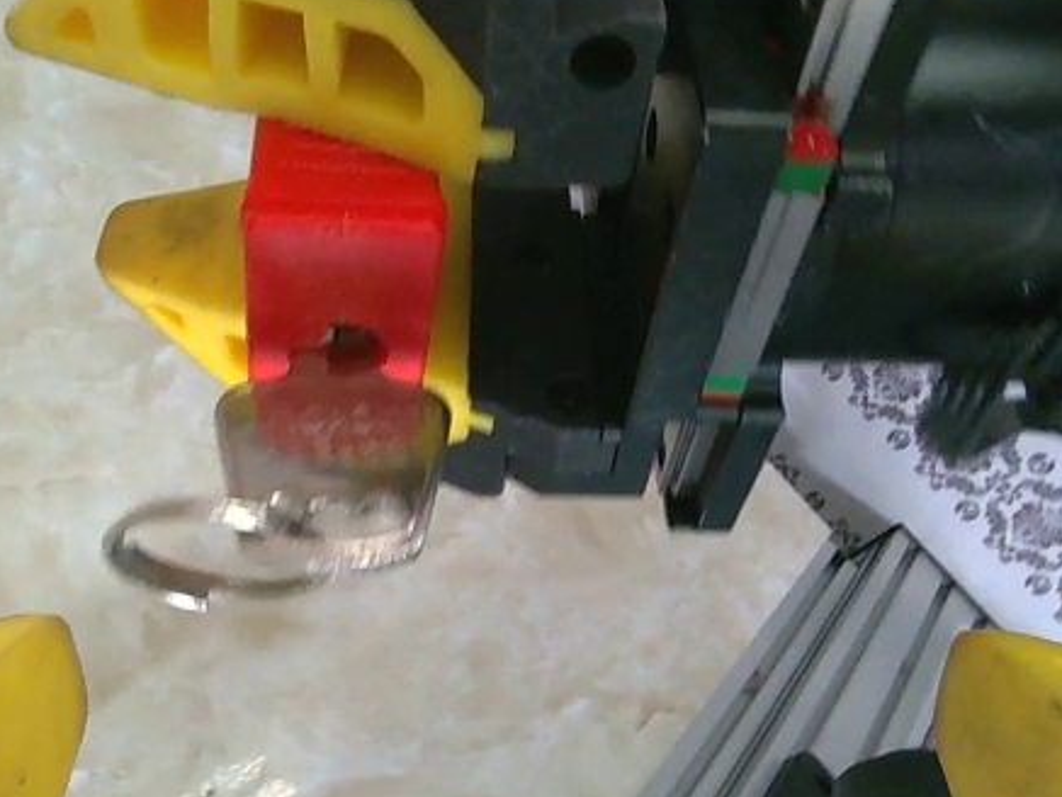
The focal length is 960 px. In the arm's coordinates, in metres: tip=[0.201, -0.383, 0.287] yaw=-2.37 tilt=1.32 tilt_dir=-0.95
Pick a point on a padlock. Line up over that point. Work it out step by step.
Padlock: at (343, 249)
Going straight down, the gripper lands: below the image
Offset right in the image ≈ -0.029 m
Offset up in the image ≈ 0.029 m
Image right, in the arm's axes = (cos(yaw), sin(yaw)) = (cos(-2.37), sin(-2.37)) = (-0.717, -0.697)
Image up, in the arm's axes = (-sin(yaw), cos(yaw)) = (0.697, -0.717)
Move = offset right × image right + offset up × image up = -0.029 × (-0.717, -0.697) + 0.029 × (0.697, -0.717) = (0.041, -0.001) m
Goal = tip + move = (0.201, -0.383) + (0.041, -0.001) = (0.242, -0.384) m
Length of the move = √(0.041² + (-0.001)²) = 0.041 m
Lined up already (within 0.02 m)? 0.041 ≥ 0.02, so no
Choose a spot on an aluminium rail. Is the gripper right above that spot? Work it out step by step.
Aluminium rail: at (788, 708)
Going straight down, the gripper lands: below the image
Offset right in the image ≈ 0.317 m
Offset up in the image ≈ 0.177 m
Image right, in the arm's axes = (cos(yaw), sin(yaw)) = (cos(-2.37), sin(-2.37)) = (-0.717, -0.697)
Image up, in the arm's axes = (-sin(yaw), cos(yaw)) = (0.697, -0.717)
Move = offset right × image right + offset up × image up = 0.317 × (-0.717, -0.697) + 0.177 × (0.697, -0.717) = (-0.104, -0.348) m
Goal = tip + move = (0.201, -0.383) + (-0.104, -0.348) = (0.097, -0.731) m
Length of the move = √((-0.104)² + (-0.348)²) = 0.363 m
Lined up (within 0.02 m)? 0.363 ≥ 0.02, so no
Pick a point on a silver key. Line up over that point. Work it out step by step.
Silver key: at (331, 453)
Going straight down, the gripper lands: below the image
Offset right in the image ≈ -0.023 m
Offset up in the image ≈ 0.014 m
Image right, in the arm's axes = (cos(yaw), sin(yaw)) = (cos(-2.37), sin(-2.37)) = (-0.717, -0.697)
Image up, in the arm's axes = (-sin(yaw), cos(yaw)) = (0.697, -0.717)
Move = offset right × image right + offset up × image up = -0.023 × (-0.717, -0.697) + 0.014 × (0.697, -0.717) = (0.026, 0.006) m
Goal = tip + move = (0.201, -0.383) + (0.026, 0.006) = (0.227, -0.377) m
Length of the move = √(0.026² + 0.006²) = 0.027 m
Lined up already (within 0.02 m)? 0.027 ≥ 0.02, so no
